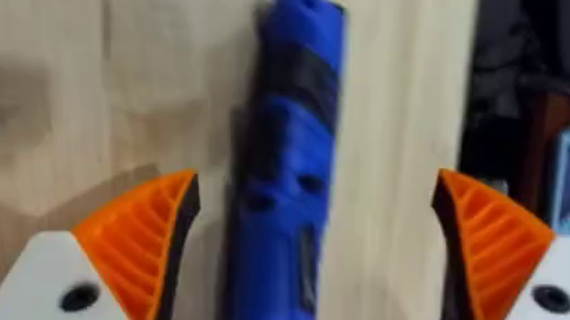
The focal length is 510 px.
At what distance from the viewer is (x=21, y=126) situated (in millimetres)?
159

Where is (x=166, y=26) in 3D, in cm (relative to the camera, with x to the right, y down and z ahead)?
(-4.3, -4.9, 18.6)

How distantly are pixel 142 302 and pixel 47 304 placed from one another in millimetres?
21

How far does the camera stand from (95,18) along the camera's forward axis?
0.548 feet

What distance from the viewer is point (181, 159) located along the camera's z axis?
0.672 ft

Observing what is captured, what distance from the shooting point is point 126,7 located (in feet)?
0.568

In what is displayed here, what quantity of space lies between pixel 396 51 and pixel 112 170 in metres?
0.182

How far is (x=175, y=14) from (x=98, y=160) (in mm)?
60

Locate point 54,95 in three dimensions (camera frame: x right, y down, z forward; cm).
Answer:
(-7.3, -2.0, 16.4)

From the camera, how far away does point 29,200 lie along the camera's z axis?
166mm

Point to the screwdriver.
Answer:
[286,168]

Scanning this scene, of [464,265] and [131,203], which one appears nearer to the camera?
[464,265]

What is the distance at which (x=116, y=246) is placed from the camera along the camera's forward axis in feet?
0.477

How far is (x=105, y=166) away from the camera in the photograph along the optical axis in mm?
182

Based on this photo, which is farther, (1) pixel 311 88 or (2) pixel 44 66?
(1) pixel 311 88

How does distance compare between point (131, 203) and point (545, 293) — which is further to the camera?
point (131, 203)

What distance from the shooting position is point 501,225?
0.148m
